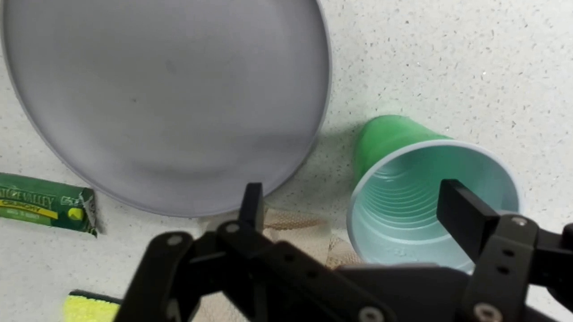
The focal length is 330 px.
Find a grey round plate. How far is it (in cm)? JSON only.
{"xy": [172, 87], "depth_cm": 28.0}
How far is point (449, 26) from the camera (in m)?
0.249
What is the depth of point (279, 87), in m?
0.272
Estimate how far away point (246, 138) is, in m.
0.290
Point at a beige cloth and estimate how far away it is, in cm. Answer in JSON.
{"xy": [299, 228], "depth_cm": 30.7}
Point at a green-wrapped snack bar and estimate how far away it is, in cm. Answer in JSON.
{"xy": [46, 202], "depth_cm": 31.1}
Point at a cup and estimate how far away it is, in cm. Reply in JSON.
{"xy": [410, 160], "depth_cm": 27.7}
